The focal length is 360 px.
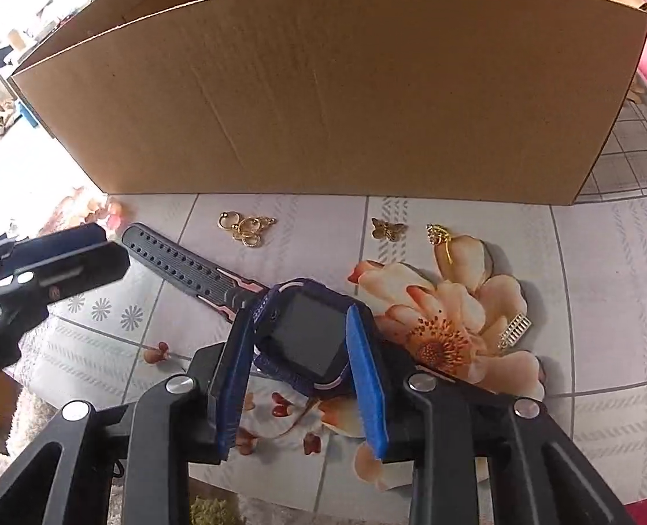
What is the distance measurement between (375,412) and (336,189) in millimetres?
125

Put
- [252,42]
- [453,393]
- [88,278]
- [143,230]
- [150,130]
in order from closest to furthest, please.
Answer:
[453,393] → [252,42] → [88,278] → [150,130] → [143,230]

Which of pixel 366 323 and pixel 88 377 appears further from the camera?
pixel 88 377

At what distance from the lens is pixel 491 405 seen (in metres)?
0.073

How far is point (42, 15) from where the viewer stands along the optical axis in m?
1.016

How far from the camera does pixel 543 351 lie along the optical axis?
129mm

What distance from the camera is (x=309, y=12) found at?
0.091 metres

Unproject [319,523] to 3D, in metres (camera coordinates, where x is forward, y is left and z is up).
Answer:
(0.111, -0.001, -0.102)

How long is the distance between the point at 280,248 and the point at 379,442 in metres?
0.118

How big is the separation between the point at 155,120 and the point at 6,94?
2517mm

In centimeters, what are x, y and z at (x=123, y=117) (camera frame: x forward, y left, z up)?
(14.5, 9.8, 7.0)

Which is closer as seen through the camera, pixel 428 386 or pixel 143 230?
pixel 428 386

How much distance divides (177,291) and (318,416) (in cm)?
9.5

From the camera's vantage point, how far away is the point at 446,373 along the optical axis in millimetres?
133

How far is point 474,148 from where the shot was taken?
136mm

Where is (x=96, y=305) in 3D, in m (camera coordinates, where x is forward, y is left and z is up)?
(0.175, 0.131, -0.028)

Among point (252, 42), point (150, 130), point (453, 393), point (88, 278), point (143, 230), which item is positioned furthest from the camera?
point (143, 230)

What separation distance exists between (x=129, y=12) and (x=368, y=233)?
0.817ft

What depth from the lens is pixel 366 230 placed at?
172 millimetres

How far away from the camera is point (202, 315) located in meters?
0.164

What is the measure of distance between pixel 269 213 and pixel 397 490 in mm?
147

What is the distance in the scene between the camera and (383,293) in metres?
0.155

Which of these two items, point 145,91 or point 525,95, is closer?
point 525,95
